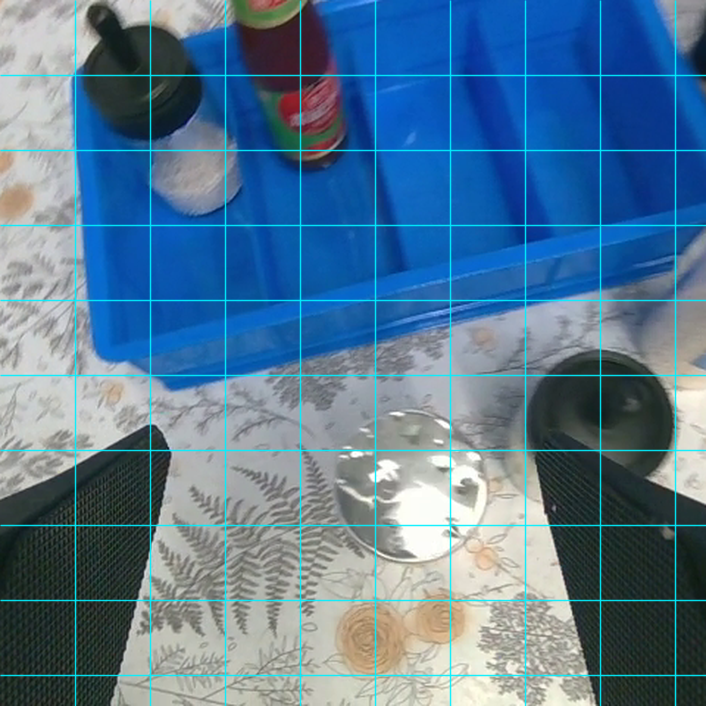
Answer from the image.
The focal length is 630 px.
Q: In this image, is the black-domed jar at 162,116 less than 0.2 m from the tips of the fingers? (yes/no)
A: No.
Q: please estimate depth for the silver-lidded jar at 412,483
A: The camera is 0.232 m from the silver-lidded jar at 412,483.
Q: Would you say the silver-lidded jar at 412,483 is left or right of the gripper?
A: Right, that's it.
